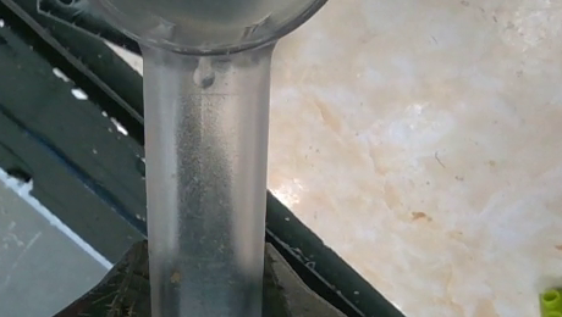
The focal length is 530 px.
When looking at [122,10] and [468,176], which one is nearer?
[122,10]

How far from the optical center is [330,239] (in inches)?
13.20

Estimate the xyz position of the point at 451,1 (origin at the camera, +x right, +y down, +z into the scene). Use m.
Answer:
(0.073, -0.068, 0.240)

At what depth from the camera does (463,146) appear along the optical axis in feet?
0.906

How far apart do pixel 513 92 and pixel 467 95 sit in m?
0.019

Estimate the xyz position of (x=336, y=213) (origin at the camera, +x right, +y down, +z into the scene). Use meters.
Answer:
(0.032, 0.034, 0.323)

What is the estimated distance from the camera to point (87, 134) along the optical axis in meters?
0.341

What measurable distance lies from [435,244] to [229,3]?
0.258m

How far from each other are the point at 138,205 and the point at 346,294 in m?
0.158

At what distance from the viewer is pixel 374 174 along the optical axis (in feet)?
0.984

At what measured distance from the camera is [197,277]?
105mm

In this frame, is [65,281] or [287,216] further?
[65,281]

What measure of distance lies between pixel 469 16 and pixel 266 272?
6.89 inches

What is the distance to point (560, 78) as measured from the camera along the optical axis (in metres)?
0.246

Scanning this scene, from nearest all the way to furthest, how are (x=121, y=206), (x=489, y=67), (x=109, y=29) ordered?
(x=489, y=67)
(x=109, y=29)
(x=121, y=206)

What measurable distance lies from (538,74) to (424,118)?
0.052 meters

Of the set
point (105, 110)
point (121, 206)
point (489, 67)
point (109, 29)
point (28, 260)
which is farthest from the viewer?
point (28, 260)

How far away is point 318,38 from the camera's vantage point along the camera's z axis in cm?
26.5

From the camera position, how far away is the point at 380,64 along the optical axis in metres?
0.264

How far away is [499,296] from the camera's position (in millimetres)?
323

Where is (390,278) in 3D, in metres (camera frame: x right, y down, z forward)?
(0.068, 0.076, 0.339)

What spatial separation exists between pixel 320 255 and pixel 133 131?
14.7cm

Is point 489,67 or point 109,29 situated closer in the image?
point 489,67
